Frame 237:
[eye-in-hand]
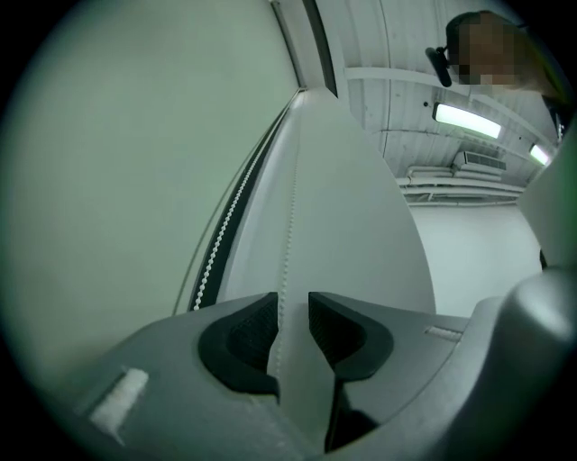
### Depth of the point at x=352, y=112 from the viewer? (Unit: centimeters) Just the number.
107

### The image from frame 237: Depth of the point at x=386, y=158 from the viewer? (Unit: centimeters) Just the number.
142

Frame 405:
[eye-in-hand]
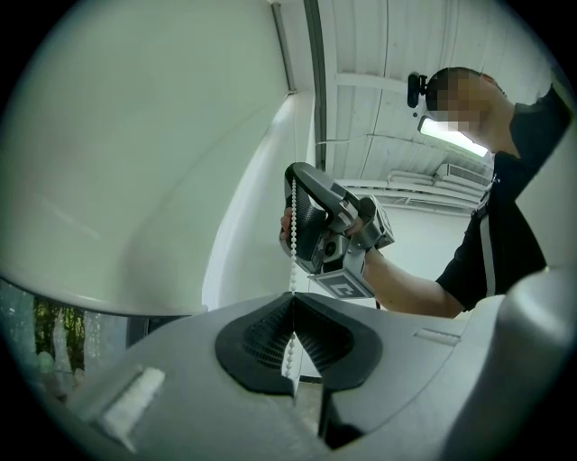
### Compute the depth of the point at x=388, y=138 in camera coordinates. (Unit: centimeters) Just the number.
124

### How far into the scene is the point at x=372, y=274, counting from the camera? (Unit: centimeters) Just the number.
19

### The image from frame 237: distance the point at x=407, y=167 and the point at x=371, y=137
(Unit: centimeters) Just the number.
72

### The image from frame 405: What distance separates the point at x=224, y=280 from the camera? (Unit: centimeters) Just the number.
29

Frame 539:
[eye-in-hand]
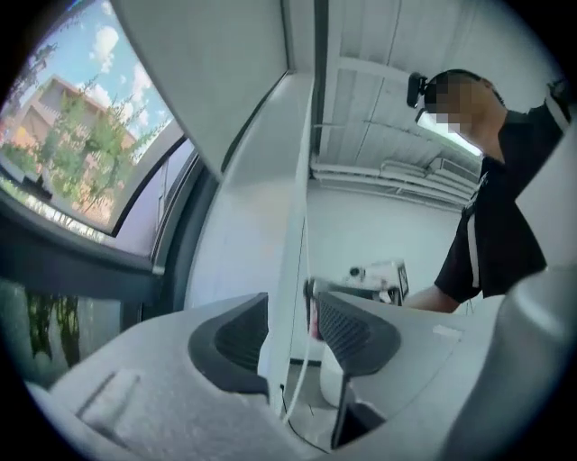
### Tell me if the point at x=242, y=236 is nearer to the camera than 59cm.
Yes

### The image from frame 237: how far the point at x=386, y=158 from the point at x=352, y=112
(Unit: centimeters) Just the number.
75

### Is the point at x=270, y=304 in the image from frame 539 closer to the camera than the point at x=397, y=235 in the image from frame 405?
Yes

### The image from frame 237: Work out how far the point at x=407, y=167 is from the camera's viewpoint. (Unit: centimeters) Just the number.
143

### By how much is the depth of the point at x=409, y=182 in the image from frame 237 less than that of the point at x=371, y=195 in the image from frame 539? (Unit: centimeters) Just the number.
68

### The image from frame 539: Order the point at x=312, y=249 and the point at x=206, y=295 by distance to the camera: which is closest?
point at x=206, y=295

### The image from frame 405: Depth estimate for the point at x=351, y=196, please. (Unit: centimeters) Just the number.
19

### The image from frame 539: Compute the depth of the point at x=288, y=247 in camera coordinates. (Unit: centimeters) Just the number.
30

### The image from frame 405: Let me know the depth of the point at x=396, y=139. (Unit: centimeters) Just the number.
121

